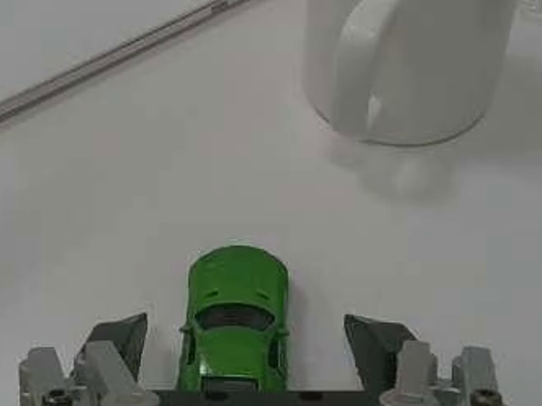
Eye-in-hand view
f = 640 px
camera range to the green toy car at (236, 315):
0.226 metres.
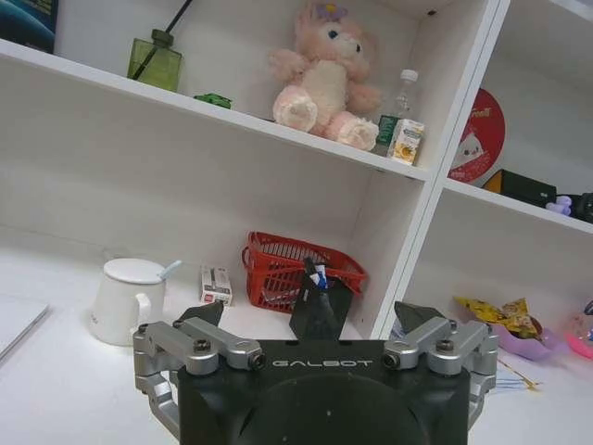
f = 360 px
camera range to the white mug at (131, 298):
0.470 metres.
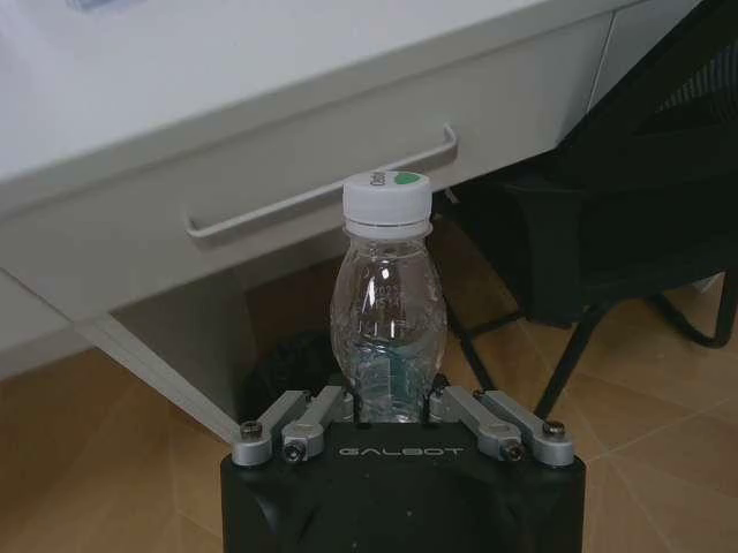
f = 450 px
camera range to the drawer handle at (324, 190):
0.371 metres.
